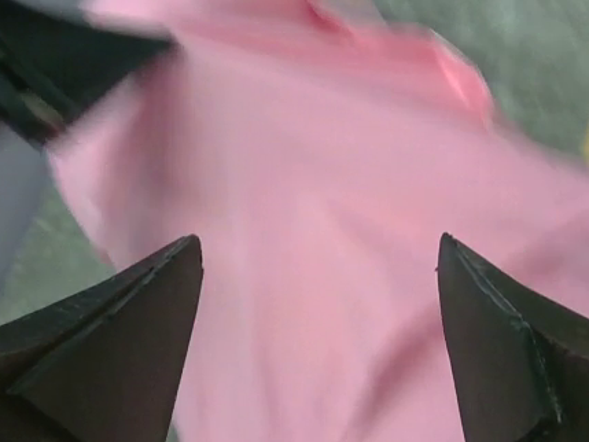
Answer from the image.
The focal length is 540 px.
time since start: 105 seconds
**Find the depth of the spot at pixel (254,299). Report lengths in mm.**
Looking through the camera, the spot at pixel (254,299) is about 297 mm away.

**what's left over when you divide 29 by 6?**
5

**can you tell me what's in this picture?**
a wrinkled pink cloth lies on a greyish-green surface, with two dark gripper fingers at the bottom corners and another dark object at the top left.

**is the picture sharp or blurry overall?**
pretty blurry

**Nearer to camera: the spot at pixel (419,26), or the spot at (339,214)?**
Of the spot at (339,214) and the spot at pixel (419,26), the one nearer the lens is the spot at (339,214).

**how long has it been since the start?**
105 seconds

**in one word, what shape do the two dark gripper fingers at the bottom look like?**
wedge

